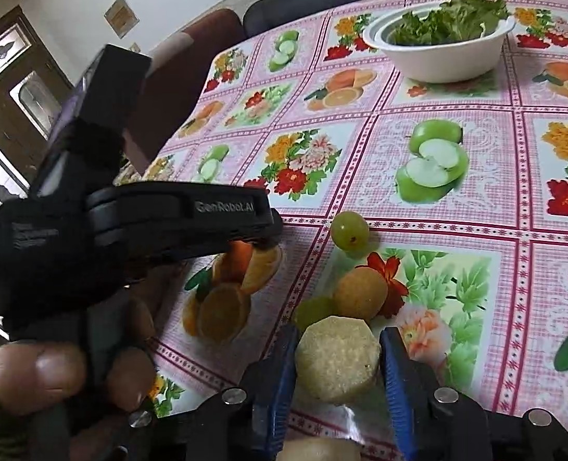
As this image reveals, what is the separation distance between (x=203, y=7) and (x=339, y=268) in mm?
2114

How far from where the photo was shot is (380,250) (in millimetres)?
175

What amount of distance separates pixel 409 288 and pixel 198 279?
15.8 cm

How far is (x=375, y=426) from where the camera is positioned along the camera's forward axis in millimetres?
116

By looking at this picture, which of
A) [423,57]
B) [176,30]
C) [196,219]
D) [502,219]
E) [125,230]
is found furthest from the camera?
[176,30]

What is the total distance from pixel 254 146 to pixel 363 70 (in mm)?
155

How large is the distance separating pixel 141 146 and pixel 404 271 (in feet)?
4.508

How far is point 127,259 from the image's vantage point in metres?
0.097

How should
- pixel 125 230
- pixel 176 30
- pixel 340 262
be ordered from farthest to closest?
pixel 176 30 → pixel 340 262 → pixel 125 230

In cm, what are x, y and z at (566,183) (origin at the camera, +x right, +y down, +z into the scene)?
(16.3, -3.2, 13.3)

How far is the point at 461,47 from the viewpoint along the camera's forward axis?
0.625 ft

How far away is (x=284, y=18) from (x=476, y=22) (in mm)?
1404

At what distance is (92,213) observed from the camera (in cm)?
9.0

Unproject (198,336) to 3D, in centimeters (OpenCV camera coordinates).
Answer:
(-6.0, 7.0, 20.4)

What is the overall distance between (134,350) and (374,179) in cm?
17.9

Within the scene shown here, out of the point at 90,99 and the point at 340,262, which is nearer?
the point at 90,99

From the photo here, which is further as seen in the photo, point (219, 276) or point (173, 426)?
point (219, 276)

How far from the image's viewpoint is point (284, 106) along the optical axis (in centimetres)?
36.3

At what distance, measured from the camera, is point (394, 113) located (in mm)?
250

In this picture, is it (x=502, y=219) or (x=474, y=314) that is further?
(x=502, y=219)

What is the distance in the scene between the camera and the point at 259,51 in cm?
46.9

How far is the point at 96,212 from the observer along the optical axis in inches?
3.54

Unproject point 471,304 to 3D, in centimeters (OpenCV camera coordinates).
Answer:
(8.7, 3.4, 12.8)
